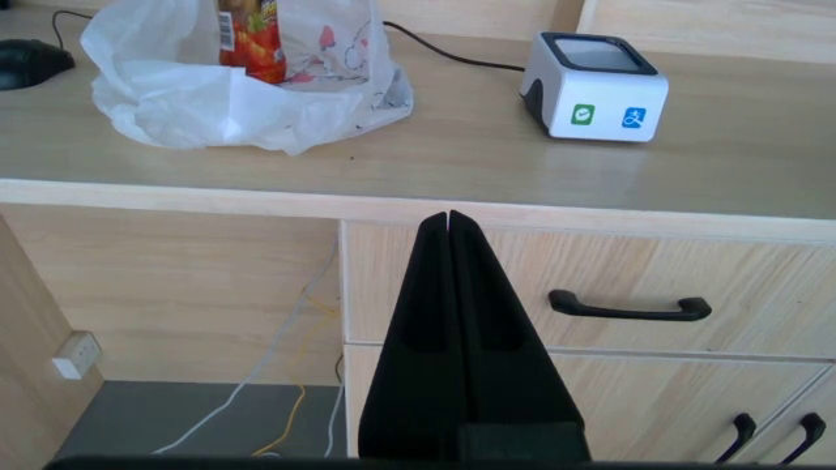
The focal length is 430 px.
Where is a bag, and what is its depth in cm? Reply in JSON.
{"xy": [248, 97], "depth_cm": 24.1}
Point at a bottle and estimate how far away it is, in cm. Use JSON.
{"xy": [248, 31], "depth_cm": 38.9}
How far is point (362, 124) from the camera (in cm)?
33.0
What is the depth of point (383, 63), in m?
0.355
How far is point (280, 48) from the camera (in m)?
0.414
